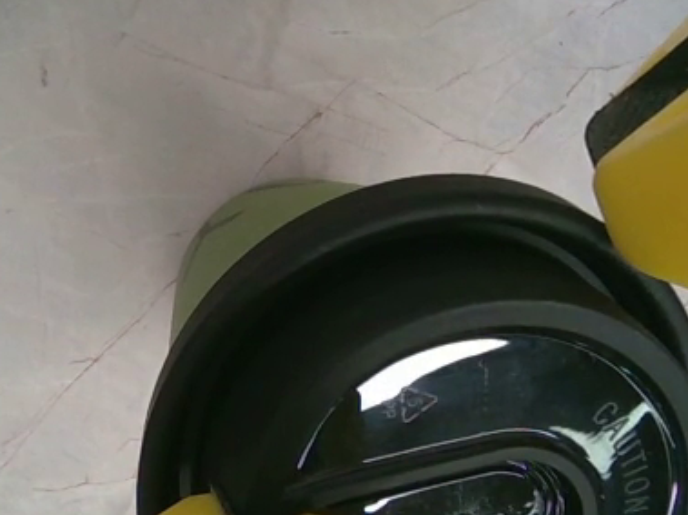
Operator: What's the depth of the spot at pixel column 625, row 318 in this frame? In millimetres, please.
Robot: 96
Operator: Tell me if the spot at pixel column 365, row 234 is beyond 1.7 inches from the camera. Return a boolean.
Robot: True
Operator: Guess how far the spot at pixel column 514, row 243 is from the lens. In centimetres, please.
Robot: 10.2
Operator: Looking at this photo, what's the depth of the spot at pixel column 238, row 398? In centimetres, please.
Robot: 9.2
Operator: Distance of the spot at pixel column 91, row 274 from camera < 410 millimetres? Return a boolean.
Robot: True
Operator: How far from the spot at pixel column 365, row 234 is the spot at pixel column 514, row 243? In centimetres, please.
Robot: 2.2
